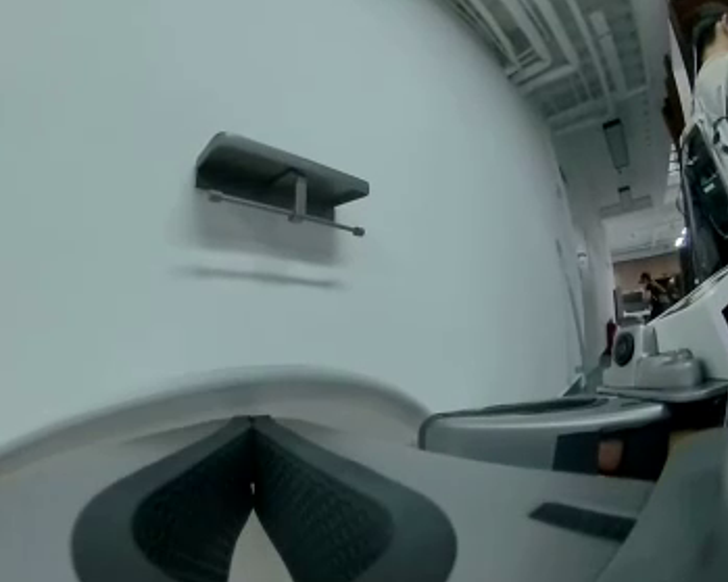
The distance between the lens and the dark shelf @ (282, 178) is 45.7 centimeters.
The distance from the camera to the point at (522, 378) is 128.7 centimeters.
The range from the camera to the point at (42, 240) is 24.0 centimeters.
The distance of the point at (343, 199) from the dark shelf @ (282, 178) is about 13.7 centimeters.
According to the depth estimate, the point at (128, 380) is 31.2 centimeters from the camera.
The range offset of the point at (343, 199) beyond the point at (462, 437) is 41.9 centimeters.
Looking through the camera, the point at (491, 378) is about 105.2 centimeters away.
